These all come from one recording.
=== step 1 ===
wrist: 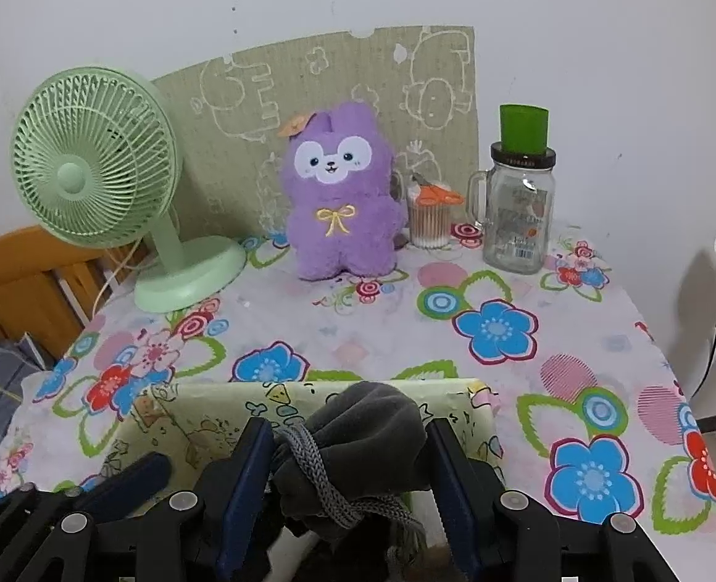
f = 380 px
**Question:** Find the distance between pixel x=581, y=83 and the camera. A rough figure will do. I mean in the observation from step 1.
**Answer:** 40 cm

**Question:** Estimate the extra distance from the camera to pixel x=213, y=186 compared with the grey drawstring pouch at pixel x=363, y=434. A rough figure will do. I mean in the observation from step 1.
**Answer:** 44 cm

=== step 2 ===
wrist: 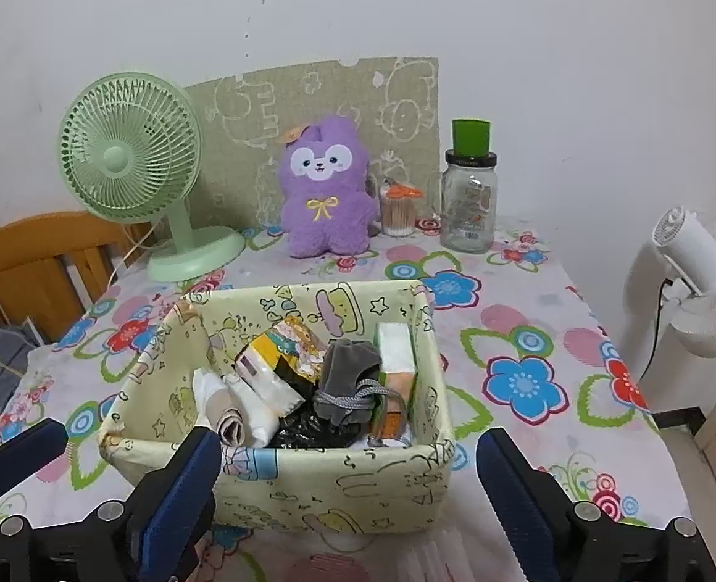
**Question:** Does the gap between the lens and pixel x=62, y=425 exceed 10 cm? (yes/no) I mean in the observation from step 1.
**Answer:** Yes

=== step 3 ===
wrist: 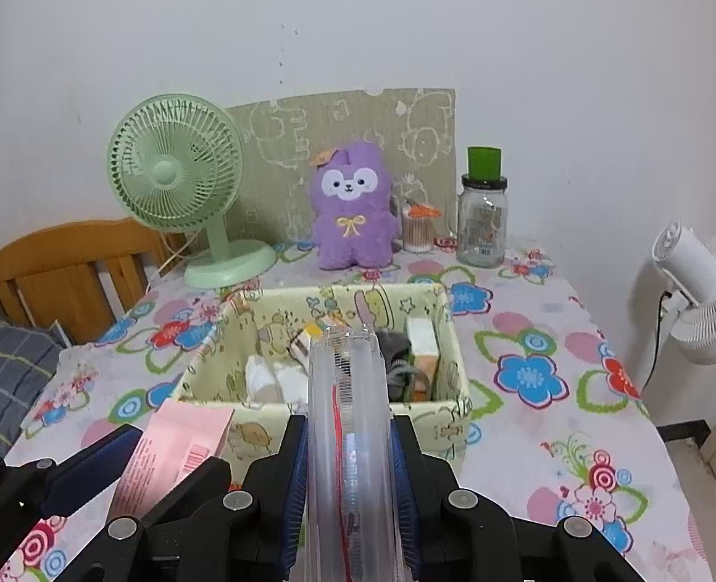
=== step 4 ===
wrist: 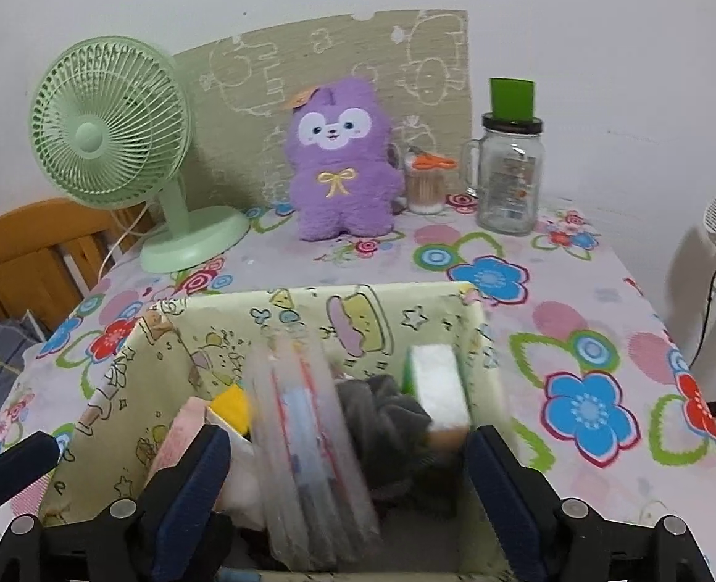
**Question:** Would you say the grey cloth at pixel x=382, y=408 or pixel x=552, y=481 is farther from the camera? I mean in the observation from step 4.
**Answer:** Pixel x=552, y=481

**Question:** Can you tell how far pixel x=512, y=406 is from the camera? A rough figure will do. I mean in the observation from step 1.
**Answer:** 27 cm

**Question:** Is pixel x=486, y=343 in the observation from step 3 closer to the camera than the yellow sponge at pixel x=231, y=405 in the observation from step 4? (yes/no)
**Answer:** No

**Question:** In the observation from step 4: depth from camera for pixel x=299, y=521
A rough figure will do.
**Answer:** 11 cm

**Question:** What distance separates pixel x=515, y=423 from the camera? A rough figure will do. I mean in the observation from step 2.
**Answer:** 28 cm

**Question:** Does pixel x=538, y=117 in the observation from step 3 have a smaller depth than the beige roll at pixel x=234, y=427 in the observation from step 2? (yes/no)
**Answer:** No

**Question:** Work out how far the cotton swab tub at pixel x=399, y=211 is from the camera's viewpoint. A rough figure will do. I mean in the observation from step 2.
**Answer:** 57 cm

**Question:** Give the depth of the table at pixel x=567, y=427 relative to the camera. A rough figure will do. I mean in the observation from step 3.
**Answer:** 29 cm

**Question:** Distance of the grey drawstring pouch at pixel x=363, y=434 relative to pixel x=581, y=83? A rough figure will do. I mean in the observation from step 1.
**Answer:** 53 cm

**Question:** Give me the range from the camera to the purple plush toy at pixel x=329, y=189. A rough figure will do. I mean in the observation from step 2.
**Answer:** 52 cm

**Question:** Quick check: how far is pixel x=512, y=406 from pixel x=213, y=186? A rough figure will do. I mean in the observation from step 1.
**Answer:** 51 cm

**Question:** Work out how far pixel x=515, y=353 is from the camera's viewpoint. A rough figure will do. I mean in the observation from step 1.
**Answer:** 32 cm

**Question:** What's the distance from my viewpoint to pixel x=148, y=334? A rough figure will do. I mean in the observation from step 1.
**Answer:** 41 cm

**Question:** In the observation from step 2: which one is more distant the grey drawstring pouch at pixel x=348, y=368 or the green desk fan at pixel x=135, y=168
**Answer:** The green desk fan

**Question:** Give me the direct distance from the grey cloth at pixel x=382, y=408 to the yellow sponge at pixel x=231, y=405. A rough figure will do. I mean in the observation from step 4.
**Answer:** 7 cm

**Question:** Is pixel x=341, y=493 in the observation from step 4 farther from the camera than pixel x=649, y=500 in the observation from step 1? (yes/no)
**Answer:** No

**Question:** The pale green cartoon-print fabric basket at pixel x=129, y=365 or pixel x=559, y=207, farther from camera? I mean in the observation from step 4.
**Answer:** Pixel x=559, y=207

